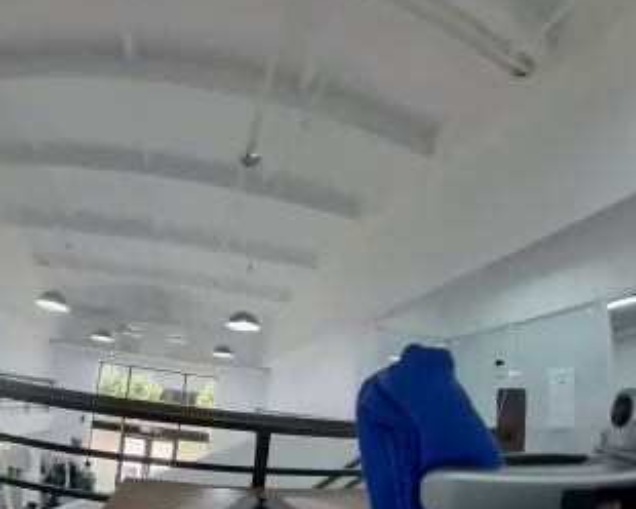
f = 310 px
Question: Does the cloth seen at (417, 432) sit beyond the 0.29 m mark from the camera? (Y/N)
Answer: N

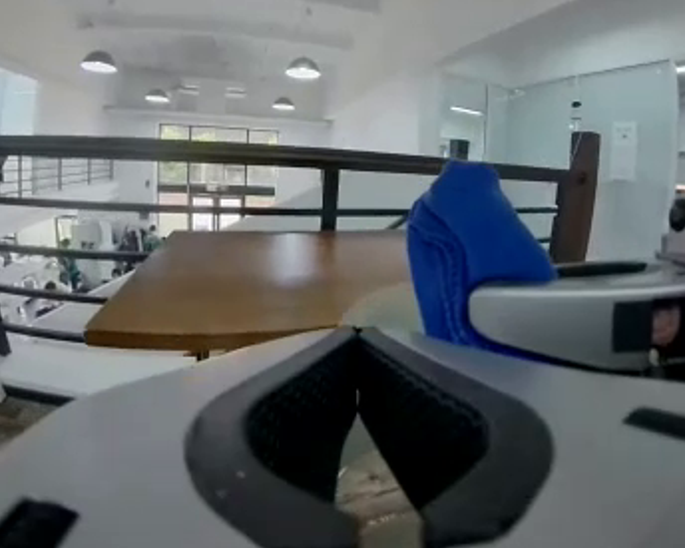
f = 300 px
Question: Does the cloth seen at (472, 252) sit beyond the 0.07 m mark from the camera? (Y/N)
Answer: Y

